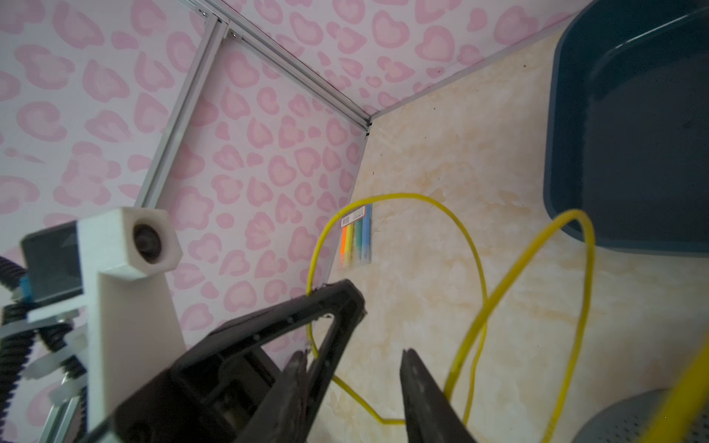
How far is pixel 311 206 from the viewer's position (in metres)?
0.675

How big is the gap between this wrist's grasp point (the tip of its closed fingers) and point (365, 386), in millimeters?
386

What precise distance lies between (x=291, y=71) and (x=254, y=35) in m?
0.098

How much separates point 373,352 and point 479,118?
0.404 meters

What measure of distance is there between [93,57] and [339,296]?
24.61 inches

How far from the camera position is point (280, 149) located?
2.040 feet

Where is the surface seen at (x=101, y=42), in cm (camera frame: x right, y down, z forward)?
(-44.4, -30.0, 43.8)

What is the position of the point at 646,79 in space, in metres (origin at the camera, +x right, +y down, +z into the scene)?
(0.293, -0.135, 0.247)

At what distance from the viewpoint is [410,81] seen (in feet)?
1.816

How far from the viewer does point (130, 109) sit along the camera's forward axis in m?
0.463

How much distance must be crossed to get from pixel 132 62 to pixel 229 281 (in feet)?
1.449

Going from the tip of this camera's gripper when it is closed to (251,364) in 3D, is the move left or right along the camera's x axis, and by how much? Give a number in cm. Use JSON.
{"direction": "left", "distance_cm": 4.9}

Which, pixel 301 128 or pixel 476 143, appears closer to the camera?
pixel 476 143

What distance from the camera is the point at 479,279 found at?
12.67 inches

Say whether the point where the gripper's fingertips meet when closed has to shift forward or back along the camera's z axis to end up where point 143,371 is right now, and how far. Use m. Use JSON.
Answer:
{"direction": "forward", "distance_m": 0.018}

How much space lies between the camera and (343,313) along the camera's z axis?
4.77 inches

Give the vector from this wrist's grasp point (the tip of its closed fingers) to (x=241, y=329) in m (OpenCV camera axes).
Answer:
(-0.048, -0.007, 0.015)

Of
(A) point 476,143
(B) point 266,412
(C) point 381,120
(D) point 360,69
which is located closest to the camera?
(B) point 266,412

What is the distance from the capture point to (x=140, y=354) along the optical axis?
0.370 ft

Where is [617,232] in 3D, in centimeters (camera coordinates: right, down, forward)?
(24.8, 0.8, 23.2)

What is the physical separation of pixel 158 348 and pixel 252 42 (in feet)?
2.026

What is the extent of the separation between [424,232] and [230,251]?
17.04 inches

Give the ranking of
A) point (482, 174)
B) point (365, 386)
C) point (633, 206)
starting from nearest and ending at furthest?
point (633, 206)
point (482, 174)
point (365, 386)

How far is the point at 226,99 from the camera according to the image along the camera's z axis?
1.800 ft

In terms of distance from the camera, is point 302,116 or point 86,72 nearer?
point 86,72

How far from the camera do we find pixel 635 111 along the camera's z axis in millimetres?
247

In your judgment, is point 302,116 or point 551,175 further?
point 302,116
